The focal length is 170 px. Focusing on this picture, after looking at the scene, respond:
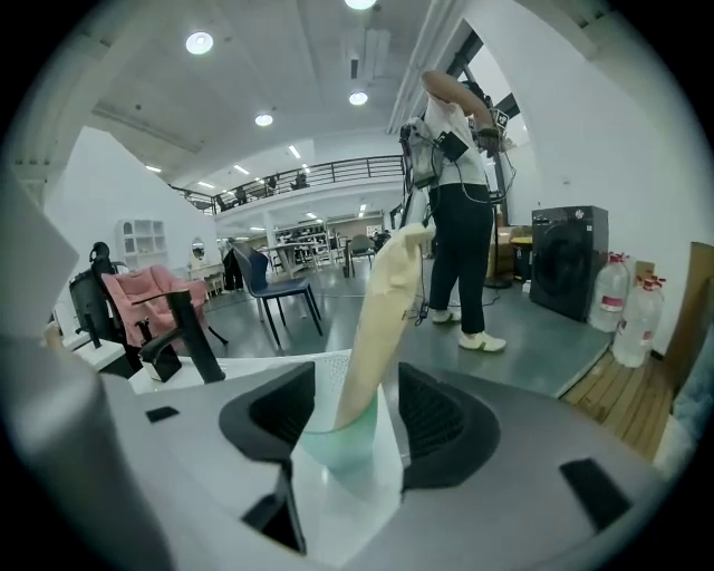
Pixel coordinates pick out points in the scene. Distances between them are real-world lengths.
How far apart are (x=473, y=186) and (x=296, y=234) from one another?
19.423ft

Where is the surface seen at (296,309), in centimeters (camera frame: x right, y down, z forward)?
(-70.5, 30.7, 189.8)

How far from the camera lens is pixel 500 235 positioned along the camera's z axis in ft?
5.742

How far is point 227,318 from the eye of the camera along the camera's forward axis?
187.0 cm

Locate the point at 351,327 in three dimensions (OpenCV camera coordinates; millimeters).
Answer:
(-35, 356, 1331)

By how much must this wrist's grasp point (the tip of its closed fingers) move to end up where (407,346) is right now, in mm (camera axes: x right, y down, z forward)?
(335, 348, 903)

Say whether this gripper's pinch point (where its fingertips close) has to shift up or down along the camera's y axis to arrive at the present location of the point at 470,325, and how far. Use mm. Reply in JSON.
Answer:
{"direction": "down", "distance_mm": 183}

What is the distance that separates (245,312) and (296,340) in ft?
4.154

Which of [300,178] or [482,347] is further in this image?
[300,178]

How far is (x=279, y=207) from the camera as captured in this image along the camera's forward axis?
532.6 cm

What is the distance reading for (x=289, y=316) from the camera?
1.713 meters

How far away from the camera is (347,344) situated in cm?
111.7

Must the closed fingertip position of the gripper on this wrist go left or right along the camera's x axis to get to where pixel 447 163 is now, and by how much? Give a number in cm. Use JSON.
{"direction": "right", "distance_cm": 46.4}

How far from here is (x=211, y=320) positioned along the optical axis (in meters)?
1.832

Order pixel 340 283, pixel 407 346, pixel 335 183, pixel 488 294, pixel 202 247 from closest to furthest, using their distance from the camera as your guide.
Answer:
pixel 407 346, pixel 488 294, pixel 340 283, pixel 202 247, pixel 335 183

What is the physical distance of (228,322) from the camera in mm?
1708

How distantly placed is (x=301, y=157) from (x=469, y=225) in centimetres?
687.4

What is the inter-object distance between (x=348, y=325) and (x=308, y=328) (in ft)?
1.166

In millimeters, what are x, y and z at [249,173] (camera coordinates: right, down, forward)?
(-4379, -4513, 5474)

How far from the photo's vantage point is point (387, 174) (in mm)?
5147

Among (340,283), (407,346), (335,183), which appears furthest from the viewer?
(335,183)

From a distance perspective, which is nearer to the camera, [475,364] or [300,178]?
[475,364]

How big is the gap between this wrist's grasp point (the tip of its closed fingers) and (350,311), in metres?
1.530

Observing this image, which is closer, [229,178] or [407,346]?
[407,346]

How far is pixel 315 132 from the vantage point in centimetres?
456.8

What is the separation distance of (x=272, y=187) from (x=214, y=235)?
2849 mm

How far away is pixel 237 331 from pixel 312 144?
21.527 feet
